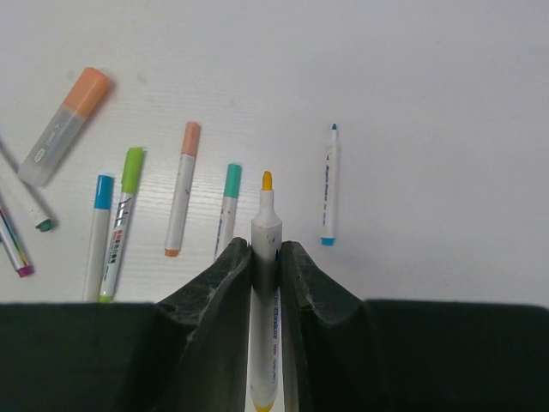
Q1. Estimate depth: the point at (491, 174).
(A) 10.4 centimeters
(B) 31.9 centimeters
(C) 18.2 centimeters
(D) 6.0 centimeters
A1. (B) 31.9 centimeters

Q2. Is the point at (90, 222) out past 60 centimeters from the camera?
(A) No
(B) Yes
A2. (A) No

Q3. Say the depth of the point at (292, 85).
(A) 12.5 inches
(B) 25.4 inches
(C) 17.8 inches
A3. (A) 12.5 inches

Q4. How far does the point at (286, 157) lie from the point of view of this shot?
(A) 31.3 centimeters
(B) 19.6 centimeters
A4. (A) 31.3 centimeters

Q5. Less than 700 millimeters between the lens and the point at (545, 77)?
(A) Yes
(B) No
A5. (A) Yes

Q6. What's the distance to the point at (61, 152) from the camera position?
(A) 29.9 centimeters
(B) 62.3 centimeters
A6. (A) 29.9 centimeters

